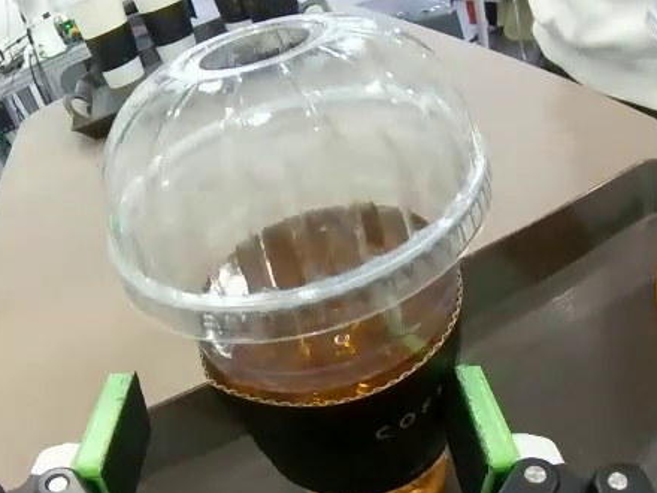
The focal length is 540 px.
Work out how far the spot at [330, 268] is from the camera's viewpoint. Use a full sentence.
The distance between the lens and the spot at [330, 268] is 3.6 inches.

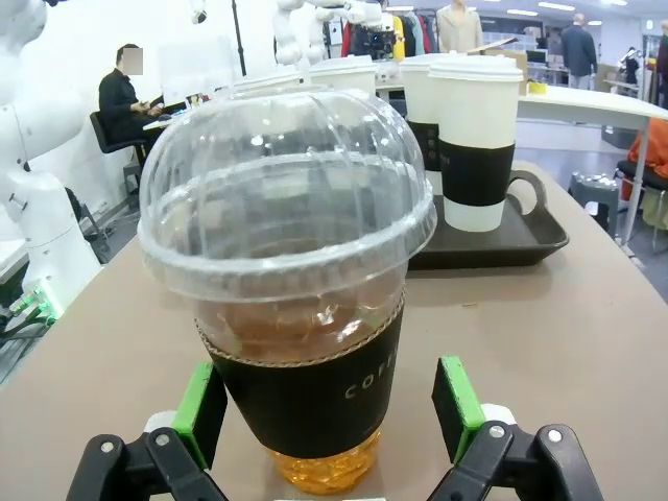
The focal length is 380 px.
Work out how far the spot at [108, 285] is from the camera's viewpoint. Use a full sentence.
The distance between the lens and the spot at [108, 285] is 14.6 inches.

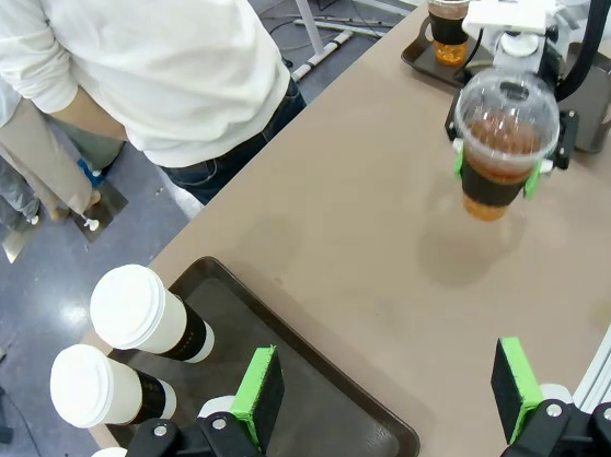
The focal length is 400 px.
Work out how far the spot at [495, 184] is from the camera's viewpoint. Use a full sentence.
The distance between the lens and the spot at [495, 184] is 12.5 inches.

